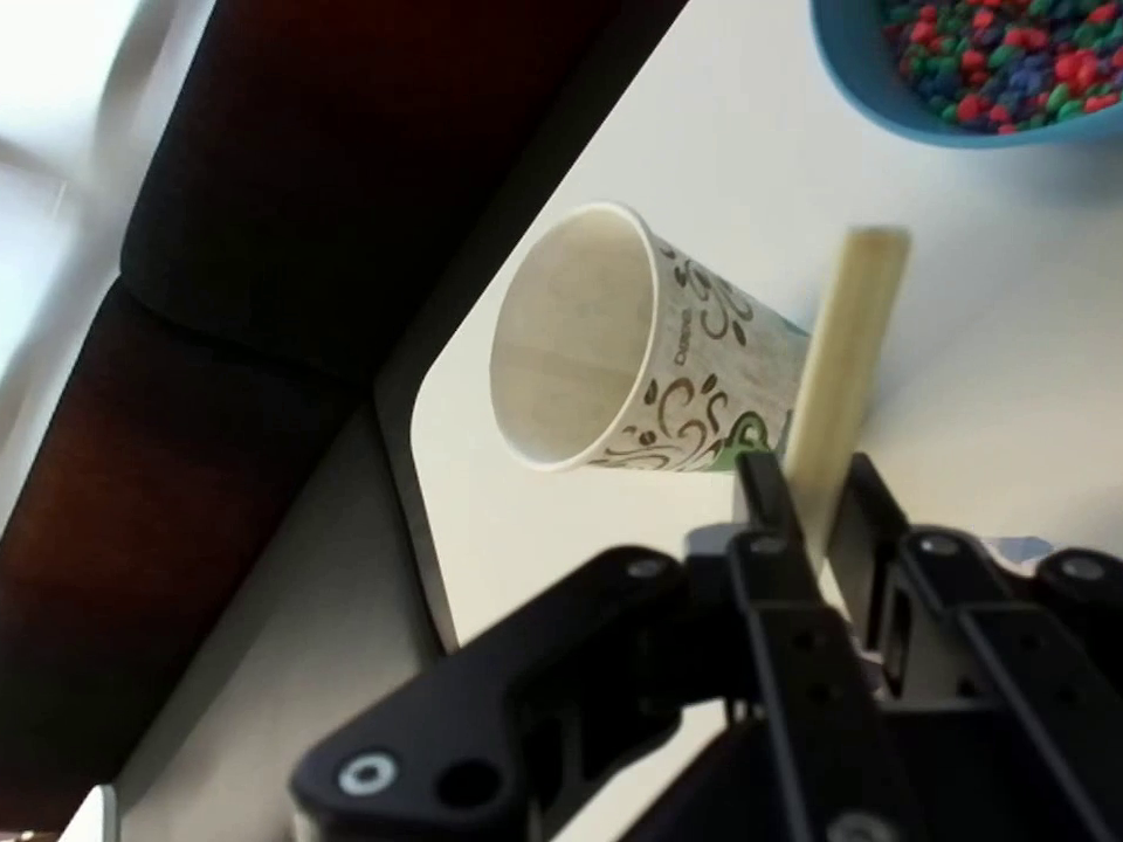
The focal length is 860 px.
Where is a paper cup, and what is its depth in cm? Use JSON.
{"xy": [666, 331], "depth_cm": 25.0}
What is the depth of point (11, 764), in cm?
156.7
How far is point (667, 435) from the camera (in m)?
0.27
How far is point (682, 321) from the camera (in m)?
0.26
